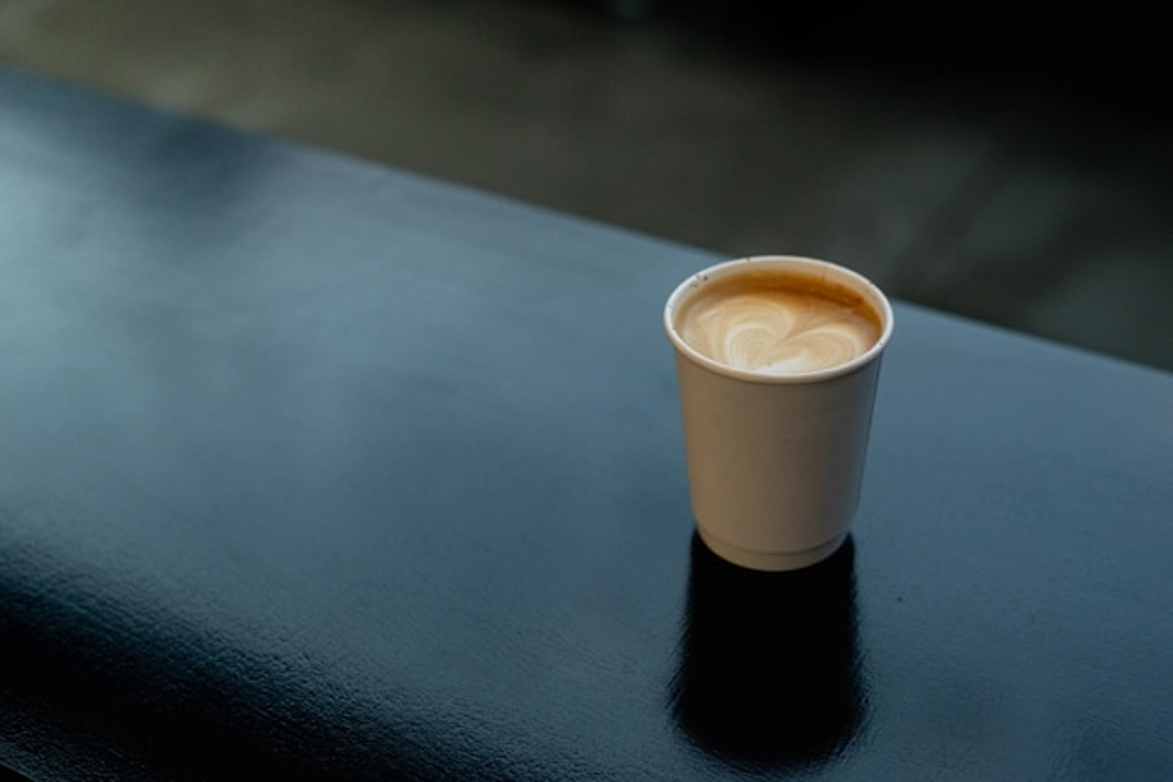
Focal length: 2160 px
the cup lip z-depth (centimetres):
78.5
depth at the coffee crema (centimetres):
77.1
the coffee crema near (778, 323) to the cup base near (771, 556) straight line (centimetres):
8.3
